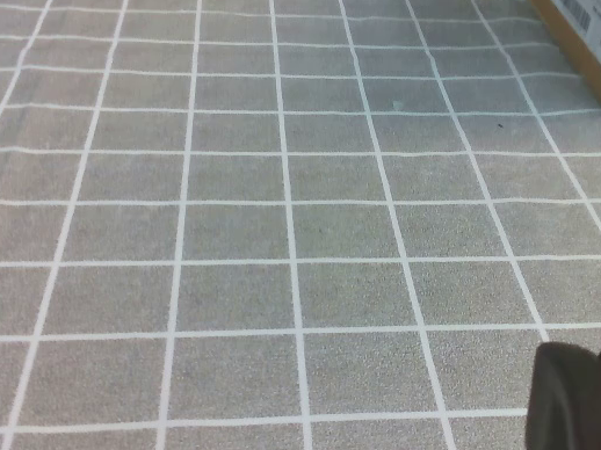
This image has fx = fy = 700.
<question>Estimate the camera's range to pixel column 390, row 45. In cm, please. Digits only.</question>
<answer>45.7</answer>
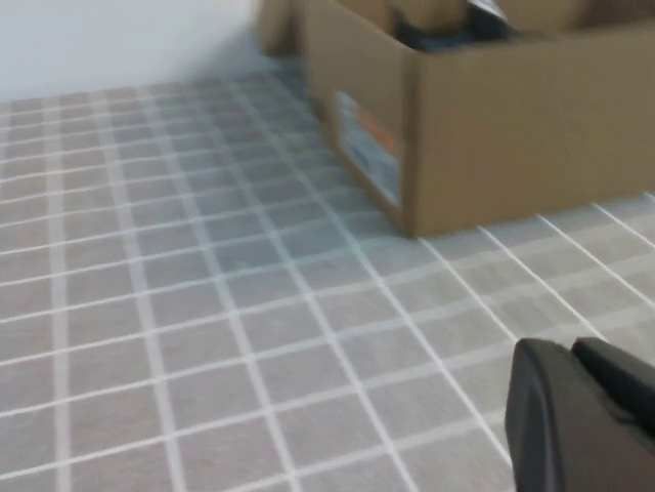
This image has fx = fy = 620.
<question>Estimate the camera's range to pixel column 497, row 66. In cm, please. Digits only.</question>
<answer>37.8</answer>
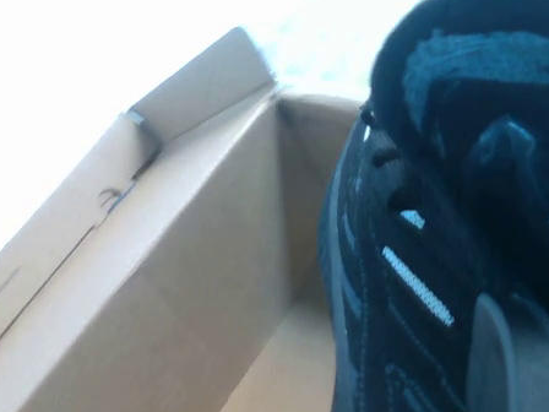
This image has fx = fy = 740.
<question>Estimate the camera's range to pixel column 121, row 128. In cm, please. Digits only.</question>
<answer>57.7</answer>
